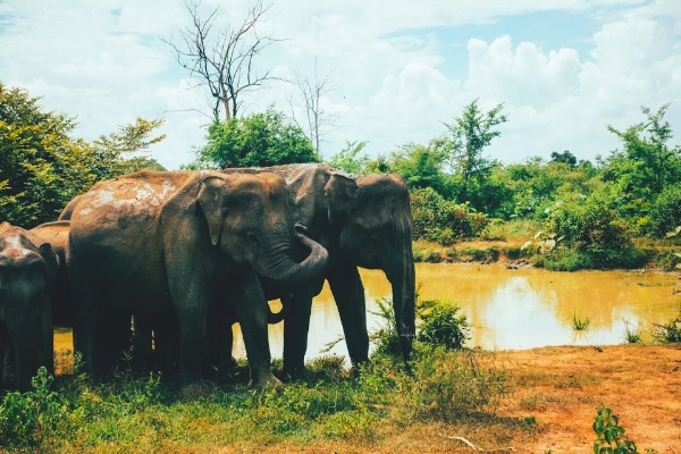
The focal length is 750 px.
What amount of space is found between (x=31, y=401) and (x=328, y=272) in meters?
4.15

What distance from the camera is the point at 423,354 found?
8508 millimetres

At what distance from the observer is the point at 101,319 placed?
31.1 ft

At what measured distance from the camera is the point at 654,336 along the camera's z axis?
41.3 ft

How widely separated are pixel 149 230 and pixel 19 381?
2177 millimetres

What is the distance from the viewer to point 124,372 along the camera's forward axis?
30.2ft

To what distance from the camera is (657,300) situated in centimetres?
1734

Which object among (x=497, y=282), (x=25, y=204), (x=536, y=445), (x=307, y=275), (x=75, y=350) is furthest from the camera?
(x=497, y=282)

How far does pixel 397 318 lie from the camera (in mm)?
9117

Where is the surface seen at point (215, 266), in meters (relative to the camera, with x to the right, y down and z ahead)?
(-1.44, 0.45, 8.57)

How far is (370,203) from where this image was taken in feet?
30.5

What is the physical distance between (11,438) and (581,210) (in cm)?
2057

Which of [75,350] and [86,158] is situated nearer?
[75,350]

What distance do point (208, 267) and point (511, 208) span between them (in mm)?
28560

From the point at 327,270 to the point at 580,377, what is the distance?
3.58m

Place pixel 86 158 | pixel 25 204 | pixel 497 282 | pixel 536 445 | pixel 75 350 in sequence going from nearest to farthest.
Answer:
pixel 536 445 → pixel 75 350 → pixel 25 204 → pixel 86 158 → pixel 497 282

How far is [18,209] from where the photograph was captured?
45.6ft

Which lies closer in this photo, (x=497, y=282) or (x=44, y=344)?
(x=44, y=344)

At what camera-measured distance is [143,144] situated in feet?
66.3

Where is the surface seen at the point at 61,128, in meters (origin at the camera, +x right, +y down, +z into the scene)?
(-7.23, -2.55, 19.34)

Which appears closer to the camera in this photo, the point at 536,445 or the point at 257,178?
the point at 536,445

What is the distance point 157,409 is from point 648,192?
24229 millimetres

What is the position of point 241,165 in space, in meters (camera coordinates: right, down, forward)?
(-3.56, -2.22, 26.70)
